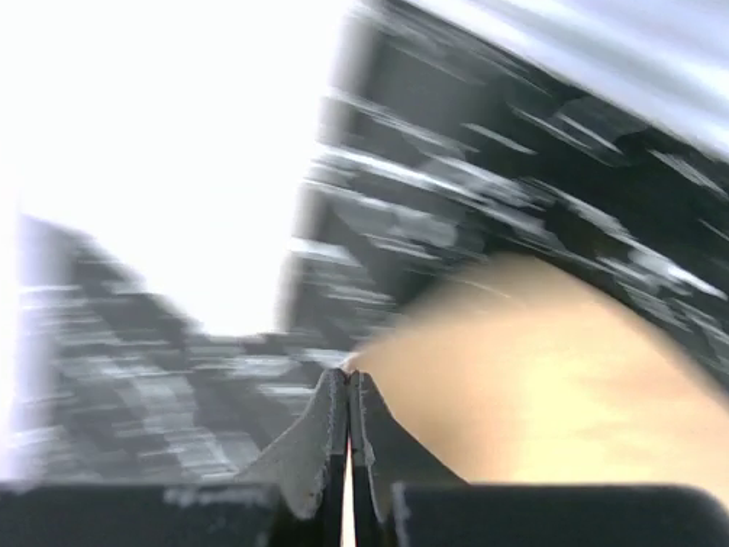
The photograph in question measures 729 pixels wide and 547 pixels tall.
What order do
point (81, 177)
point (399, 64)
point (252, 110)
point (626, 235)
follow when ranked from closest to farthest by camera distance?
point (626, 235) < point (399, 64) < point (252, 110) < point (81, 177)

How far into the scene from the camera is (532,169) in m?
0.291

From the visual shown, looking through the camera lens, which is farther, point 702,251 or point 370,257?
point 370,257

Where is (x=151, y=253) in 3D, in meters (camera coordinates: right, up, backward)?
(-0.174, 0.016, -0.460)

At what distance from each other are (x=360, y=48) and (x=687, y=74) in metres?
0.159

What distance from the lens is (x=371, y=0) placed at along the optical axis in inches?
11.86

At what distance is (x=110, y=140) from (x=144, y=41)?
0.088 metres

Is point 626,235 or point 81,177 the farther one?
point 81,177

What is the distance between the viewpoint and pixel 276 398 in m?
0.434

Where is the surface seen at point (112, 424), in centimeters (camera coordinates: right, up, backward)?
(-26.7, -15.9, -58.4)

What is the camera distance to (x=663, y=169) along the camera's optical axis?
10.20 inches

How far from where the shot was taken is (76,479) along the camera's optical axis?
66.1cm

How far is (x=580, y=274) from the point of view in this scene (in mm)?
288

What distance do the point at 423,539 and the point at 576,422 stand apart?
0.294 meters

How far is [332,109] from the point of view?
0.328 meters

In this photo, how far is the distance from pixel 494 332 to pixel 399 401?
0.073 m

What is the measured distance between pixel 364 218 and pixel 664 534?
0.327 metres

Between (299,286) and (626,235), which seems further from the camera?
(299,286)

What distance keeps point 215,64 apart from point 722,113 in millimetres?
280

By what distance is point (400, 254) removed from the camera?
345 millimetres

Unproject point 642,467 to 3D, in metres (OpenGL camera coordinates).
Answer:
(0.141, -0.099, -0.283)

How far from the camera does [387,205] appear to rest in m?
0.343

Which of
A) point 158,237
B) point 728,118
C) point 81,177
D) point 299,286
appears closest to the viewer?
point 728,118
